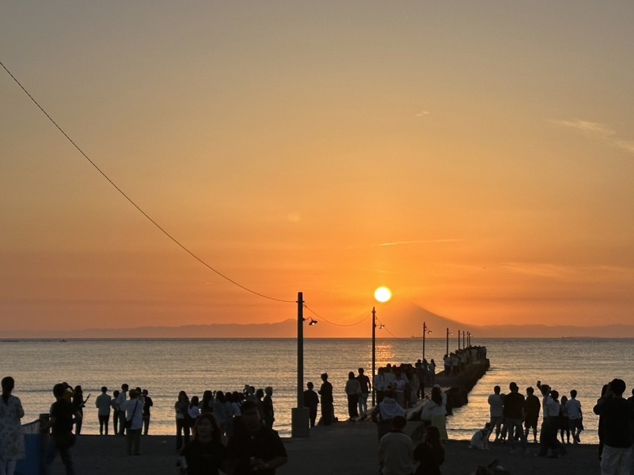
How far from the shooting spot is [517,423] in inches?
1048

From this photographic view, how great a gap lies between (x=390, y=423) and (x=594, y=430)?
29833 mm

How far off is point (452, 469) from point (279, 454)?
11360 millimetres

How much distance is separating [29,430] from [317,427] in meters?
16.9

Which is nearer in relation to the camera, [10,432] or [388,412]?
[10,432]

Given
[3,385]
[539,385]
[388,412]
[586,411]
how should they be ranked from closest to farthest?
[3,385], [388,412], [539,385], [586,411]

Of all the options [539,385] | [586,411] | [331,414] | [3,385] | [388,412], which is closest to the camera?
[3,385]

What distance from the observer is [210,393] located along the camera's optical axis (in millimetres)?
24468

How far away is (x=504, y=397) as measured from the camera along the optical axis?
2749cm

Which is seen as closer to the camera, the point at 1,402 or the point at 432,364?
the point at 1,402

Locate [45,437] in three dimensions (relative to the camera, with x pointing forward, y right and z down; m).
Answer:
(18.38, -4.79, 3.54)

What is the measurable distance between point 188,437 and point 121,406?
6284 millimetres

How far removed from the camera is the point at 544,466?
2257cm

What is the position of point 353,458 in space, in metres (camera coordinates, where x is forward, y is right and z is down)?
(24.06, 0.84, 5.14)

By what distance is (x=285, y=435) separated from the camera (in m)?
40.2

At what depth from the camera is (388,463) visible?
50.4 ft

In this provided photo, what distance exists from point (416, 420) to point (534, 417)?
23.5 ft

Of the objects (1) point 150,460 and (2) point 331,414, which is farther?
(2) point 331,414

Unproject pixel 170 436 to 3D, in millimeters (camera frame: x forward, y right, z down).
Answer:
(31763, -4484, 6092)

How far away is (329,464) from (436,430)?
7.60 meters

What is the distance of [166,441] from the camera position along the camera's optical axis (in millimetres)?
30058

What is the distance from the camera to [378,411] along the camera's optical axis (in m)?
22.1

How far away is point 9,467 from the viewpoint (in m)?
17.8
